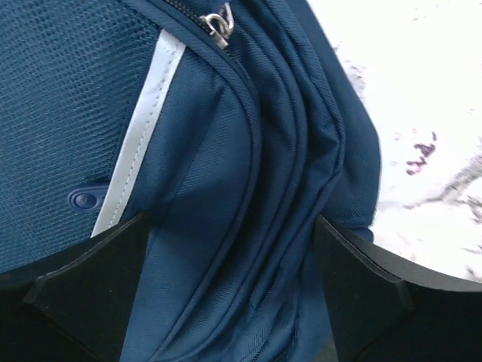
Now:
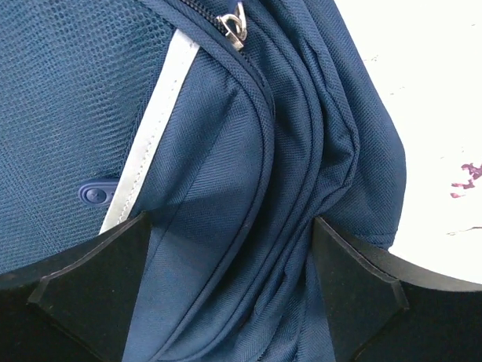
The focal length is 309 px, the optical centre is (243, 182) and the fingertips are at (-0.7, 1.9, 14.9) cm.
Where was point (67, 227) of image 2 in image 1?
[55, 235]
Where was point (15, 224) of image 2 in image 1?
out of view
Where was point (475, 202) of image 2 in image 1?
[428, 177]
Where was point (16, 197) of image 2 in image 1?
out of view
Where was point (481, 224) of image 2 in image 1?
[433, 196]
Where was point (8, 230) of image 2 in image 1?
out of view
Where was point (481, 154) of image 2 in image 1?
[430, 134]
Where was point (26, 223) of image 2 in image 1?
[11, 234]
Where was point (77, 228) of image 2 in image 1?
[66, 236]
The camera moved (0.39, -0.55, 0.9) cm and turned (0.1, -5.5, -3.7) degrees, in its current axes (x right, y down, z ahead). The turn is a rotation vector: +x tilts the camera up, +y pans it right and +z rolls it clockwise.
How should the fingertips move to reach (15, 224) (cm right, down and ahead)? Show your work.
In image 1: out of view, so can't triangulate
Depth ≈ 13.9 cm
Right of the camera = (x - centre x) × depth / focal length = (15 - 243) × 13.9 / 309 = -10.3 cm
Down from the camera = (y - centre y) × depth / focal length = (224 - 182) × 13.9 / 309 = 1.9 cm
From the fingertips = (right, down, depth) - fingertips = (-10.3, 1.9, 13.9) - (-0.7, 1.9, 14.9) = (-9.6, 0.0, -1.0) cm
Between the fingers? no
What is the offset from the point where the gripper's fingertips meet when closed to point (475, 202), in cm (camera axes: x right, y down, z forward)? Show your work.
In image 1: (428, 177)
Lens distortion: small, but the shift is too small to rely on once the turn is undone
Depth ≈ 14.8 cm
Right of the camera ≈ 11.3 cm
Down from the camera ≈ 1.0 cm
From the fingertips = (right, down, depth) - fingertips = (11.3, 1.0, 14.8) - (-0.7, 1.9, 14.9) = (12.0, -0.9, -0.1) cm
Between the fingers? no
